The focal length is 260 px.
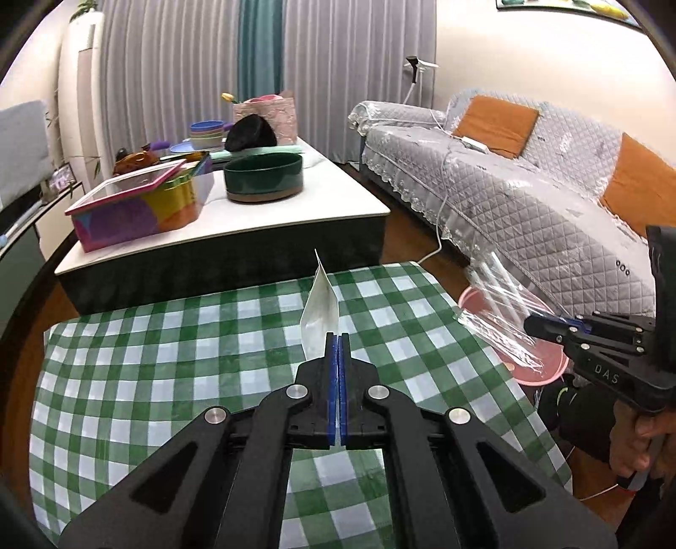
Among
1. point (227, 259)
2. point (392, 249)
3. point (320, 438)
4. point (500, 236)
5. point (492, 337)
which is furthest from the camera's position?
point (392, 249)

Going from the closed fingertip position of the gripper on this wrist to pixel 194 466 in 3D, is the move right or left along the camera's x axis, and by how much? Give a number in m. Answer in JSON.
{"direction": "left", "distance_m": 0.035}

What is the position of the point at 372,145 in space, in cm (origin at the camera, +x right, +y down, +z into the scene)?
(21.2, -81.7, 148.4)

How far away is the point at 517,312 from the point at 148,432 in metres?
0.38

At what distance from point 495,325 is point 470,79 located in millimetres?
2146

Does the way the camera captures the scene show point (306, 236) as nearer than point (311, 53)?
Yes

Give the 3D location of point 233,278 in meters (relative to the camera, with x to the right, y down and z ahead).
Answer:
(-0.156, 0.005, 0.367)

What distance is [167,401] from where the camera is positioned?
0.22 m

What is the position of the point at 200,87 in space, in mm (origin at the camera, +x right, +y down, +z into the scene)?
(-1039, -1422, 1378)

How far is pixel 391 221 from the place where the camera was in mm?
1290

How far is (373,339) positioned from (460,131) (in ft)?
5.11

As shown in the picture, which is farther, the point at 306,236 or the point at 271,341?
the point at 306,236

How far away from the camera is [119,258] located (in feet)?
0.92

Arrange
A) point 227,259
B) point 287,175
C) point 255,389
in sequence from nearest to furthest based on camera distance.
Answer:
point 255,389, point 227,259, point 287,175

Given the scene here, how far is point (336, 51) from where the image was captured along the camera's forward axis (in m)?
1.51

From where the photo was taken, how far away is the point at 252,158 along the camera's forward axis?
44.2 cm

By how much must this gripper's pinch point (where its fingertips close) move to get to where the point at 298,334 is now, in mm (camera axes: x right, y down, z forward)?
(-49, 39, 188)

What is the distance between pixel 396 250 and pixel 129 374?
39.94 inches

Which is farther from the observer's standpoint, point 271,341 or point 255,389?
point 271,341

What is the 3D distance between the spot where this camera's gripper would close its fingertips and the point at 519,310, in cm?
15.7

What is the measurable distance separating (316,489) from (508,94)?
1.91 meters

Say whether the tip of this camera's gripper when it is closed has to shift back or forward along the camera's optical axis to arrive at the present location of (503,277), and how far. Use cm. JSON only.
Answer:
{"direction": "forward", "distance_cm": 5.9}

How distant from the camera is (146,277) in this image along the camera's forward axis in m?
0.32

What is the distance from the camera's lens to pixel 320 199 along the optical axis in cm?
41.1

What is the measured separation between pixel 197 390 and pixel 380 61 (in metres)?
2.46

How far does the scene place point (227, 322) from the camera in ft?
1.06

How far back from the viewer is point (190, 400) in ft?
0.76
